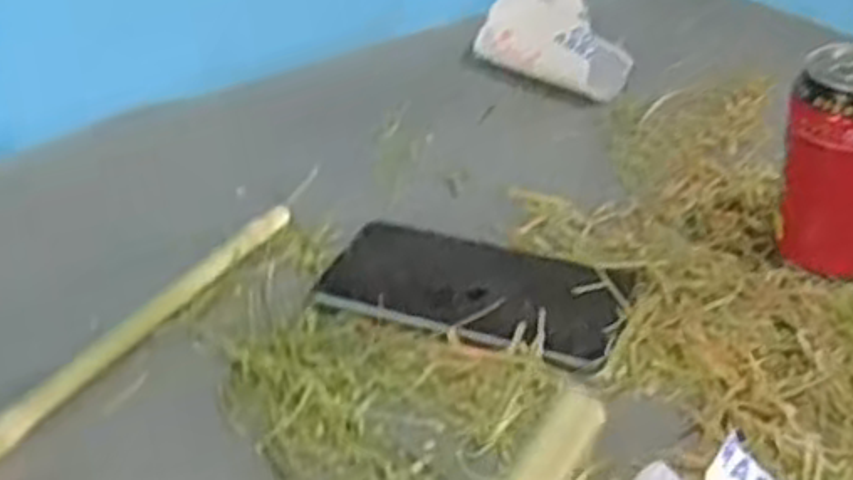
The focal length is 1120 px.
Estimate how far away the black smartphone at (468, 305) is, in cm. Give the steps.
Edges: (336, 256), (619, 330)
True size across the line of sight ≈ 15.4 cm
Apparent size = sqrt((619 - 336)^2 + (330 - 256)^2) = 293 px
Depth = focal length * true size / apparent size = 1120 * 15.4 / 293 = 58.9 cm
